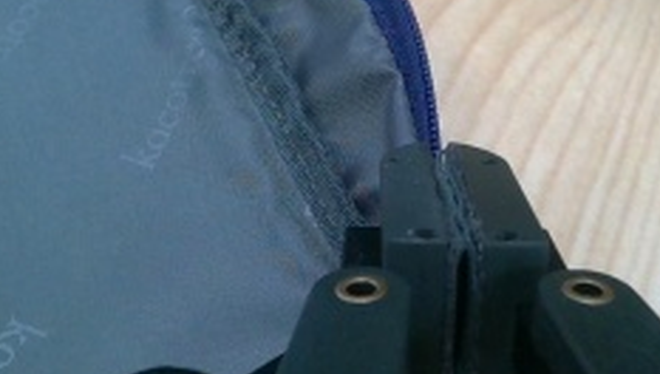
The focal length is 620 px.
viewer distance to the point at <151, 352> (millimeters): 129
the point at <630, 52> depth from viewpoint (millimeters): 181
deeper object, the point at <406, 211> vs the point at <262, 179>: point at <262, 179>
nearest to cam (the point at <567, 111>|the point at <267, 264>): point at <267, 264>
